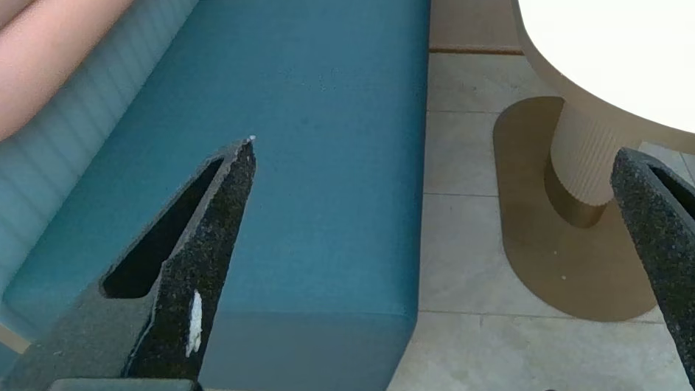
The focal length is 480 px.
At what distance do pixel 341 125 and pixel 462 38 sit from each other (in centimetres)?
92.7

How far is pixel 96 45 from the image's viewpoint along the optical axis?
755 millimetres

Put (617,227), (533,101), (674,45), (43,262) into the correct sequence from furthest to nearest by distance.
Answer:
(533,101) > (617,227) > (43,262) > (674,45)

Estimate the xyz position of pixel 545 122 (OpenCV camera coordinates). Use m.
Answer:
(0.567, -0.210, 1.311)

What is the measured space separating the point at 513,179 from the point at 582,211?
19.8cm

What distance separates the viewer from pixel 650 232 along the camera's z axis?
0.359ft

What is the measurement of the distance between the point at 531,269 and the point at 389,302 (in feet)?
1.939

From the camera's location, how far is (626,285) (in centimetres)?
99.5

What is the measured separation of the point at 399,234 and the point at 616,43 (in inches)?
13.58

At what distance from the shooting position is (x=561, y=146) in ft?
3.390

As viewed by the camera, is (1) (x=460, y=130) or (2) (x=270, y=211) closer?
(2) (x=270, y=211)

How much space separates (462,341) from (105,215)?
0.688m

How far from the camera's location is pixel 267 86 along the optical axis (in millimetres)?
828

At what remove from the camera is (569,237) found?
3.527 feet

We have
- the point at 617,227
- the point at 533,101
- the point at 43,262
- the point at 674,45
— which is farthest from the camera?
the point at 533,101

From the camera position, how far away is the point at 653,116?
1.090 ft

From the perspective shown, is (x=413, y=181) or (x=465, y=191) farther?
(x=465, y=191)

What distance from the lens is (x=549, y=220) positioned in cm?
111.1

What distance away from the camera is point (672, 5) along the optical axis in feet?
1.384

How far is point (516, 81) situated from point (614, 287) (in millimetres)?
708

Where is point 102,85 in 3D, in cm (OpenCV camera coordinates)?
(-38.1, -17.2, 77.1)

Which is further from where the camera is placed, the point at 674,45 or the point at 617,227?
the point at 617,227

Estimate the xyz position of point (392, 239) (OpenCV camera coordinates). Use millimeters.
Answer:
(60, 57, 625)
